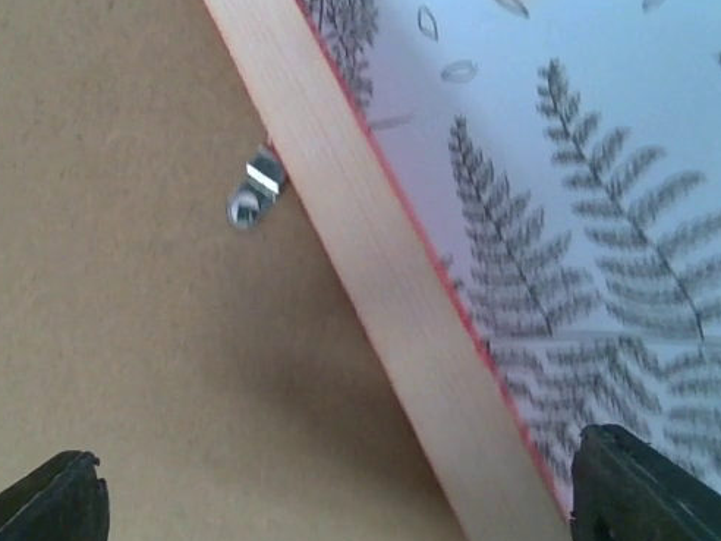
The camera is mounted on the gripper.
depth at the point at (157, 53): 12.9 cm.
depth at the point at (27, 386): 13.1 cm.
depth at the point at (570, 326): 12.0 cm.
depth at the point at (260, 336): 12.0 cm.
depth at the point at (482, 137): 12.5 cm.
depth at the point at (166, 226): 12.6 cm.
